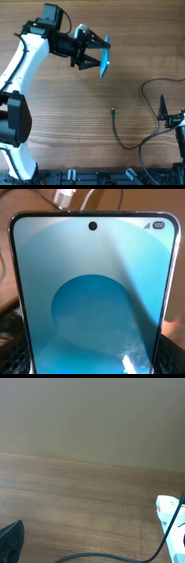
| the socket located at [166, 509] lateral offset from jaws | right 0.125 m |
| end effector to the socket located at [166, 509] axial | 0.203 m |
